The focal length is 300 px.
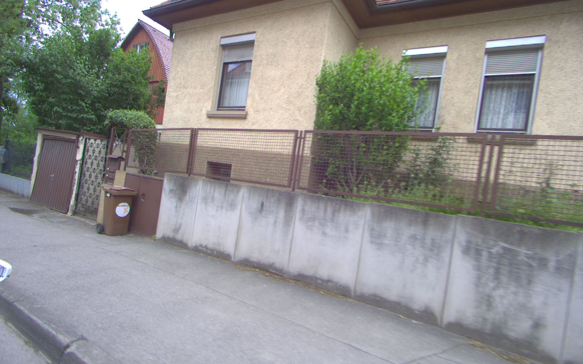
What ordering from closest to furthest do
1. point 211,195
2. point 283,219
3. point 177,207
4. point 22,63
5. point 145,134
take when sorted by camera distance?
point 283,219, point 211,195, point 177,207, point 145,134, point 22,63

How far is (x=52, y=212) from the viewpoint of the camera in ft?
25.5

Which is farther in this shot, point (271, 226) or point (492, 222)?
point (271, 226)

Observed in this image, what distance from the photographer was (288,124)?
5.97 metres

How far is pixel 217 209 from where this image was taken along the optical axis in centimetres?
501

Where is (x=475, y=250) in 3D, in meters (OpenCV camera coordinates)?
(1.93, 0.61, 3.16)

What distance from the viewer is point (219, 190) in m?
5.01

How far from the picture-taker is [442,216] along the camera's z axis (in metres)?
3.34

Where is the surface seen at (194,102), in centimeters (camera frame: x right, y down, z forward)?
(-243, -206, 737)

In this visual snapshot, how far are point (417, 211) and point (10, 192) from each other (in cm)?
1206

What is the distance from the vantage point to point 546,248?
9.46ft

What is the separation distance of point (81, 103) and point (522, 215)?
11.2m

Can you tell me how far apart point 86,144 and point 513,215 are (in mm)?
8825

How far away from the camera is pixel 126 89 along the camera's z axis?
10773mm

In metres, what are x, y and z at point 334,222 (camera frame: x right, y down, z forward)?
(0.56, 0.41, 3.96)

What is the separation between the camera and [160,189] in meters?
5.79

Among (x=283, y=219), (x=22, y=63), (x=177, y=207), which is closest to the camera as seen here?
(x=283, y=219)

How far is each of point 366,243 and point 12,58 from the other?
33.1ft

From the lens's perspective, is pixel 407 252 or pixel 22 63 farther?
pixel 22 63

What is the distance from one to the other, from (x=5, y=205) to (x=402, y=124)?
9803 mm

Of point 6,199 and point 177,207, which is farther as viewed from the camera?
point 6,199

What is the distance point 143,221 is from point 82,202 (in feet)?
9.67

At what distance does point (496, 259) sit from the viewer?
10.1ft
